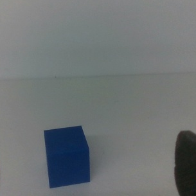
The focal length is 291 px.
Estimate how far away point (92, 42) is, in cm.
60.3
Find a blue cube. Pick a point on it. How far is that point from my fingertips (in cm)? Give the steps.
Where the fingertips would meet: at (86, 156), depth ~ 11.9 cm
Blue cube: at (66, 156), depth ~ 32.8 cm
Forward = object depth - fingertip depth = 32.8 - 11.9 = 20.9 cm
Right of the fingertips ~ -1.5 cm
Down from the fingertips ~ 5.4 cm
Total distance = sqrt(forward**2 + right**2 + down**2) = sqrt(20.9**2 + (-1.5)**2 + 5.4**2) = 21.6 cm
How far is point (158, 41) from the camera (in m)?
0.61
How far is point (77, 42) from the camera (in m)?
0.60
